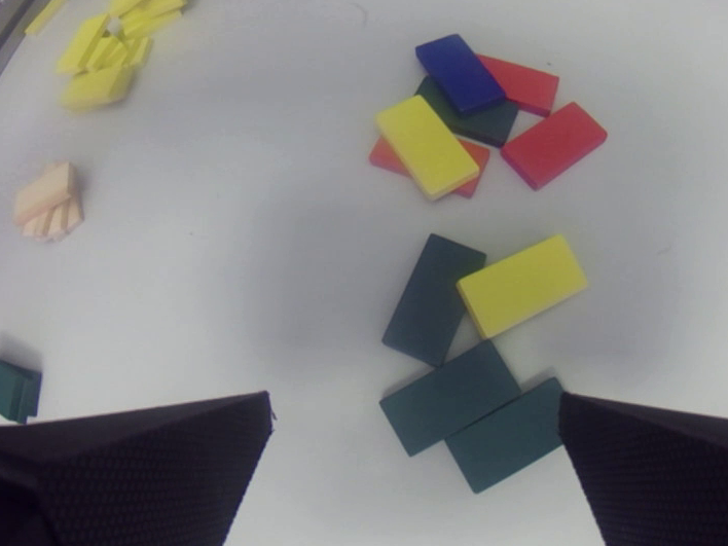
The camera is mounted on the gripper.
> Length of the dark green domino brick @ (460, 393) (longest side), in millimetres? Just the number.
41
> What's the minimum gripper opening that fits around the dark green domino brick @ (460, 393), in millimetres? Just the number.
21
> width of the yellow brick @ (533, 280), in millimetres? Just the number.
21
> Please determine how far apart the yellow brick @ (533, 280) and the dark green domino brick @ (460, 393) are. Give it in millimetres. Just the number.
45
